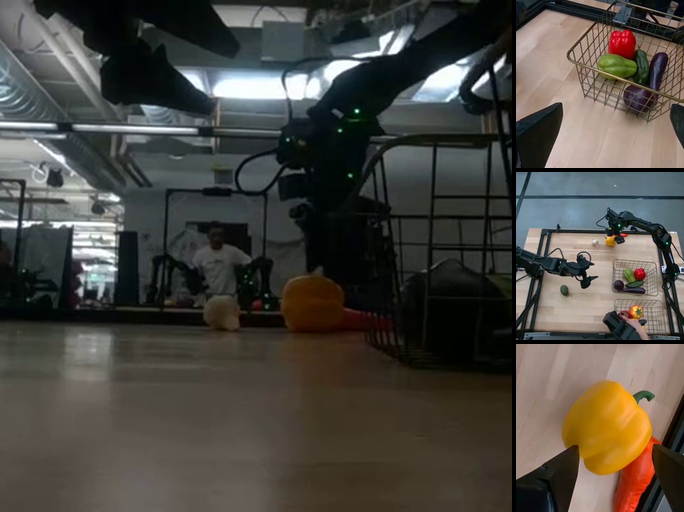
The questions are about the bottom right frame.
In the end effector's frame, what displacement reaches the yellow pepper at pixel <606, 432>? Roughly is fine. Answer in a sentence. Travel 5 millimetres left, 11 millimetres up and 14 millimetres forward.
